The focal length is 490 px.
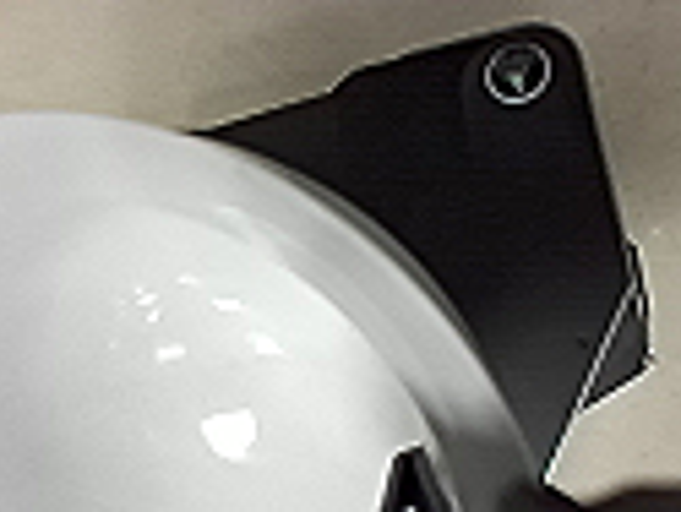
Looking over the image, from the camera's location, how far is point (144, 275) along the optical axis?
17.5 cm

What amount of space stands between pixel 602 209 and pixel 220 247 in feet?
1.022

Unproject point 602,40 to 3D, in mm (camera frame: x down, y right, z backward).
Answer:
(-292, 354, -639)

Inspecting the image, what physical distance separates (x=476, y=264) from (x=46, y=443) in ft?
1.008

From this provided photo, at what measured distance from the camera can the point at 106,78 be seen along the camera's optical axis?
3.226 feet

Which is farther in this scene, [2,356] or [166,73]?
[166,73]

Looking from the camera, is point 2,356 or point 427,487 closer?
point 427,487

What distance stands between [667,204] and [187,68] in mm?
802

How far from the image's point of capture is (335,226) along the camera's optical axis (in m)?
0.133

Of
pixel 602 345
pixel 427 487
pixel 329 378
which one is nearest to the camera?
pixel 427 487

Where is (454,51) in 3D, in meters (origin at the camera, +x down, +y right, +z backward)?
(-0.183, 0.102, -0.432)

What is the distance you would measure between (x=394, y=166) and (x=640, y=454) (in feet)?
1.623

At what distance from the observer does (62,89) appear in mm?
1025

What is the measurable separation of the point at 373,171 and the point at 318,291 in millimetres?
305

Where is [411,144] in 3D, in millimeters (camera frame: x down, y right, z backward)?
(-99, 63, -433)

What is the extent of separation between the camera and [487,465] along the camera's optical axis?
0.432ft

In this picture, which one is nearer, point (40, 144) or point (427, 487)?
point (427, 487)

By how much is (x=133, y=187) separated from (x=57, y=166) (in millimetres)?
22

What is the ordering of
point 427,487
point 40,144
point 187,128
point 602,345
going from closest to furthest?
point 427,487, point 40,144, point 602,345, point 187,128

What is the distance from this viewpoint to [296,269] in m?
0.147

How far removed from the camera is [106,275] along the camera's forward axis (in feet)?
0.578

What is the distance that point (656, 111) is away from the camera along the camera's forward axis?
0.608 metres

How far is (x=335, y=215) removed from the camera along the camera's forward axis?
0.435ft
